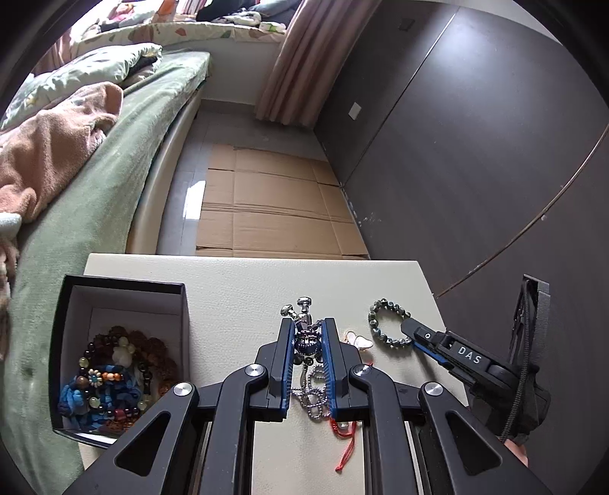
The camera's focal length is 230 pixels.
Prompt: Which is nearer to us in this shot, the white table at pixel x=236, y=297 or the spot at pixel x=249, y=121? Return JSON.
Response: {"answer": "white table at pixel x=236, y=297"}

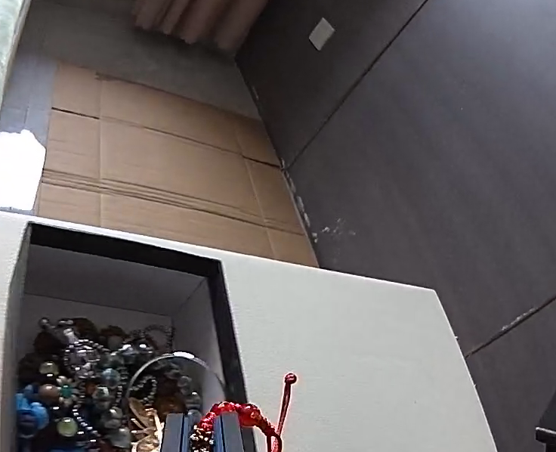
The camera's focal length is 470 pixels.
Prompt: Which is nearer to us in this shot, the spot at pixel x=480, y=29 or the spot at pixel x=143, y=362? Return JSON.
Response: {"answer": "spot at pixel x=143, y=362"}

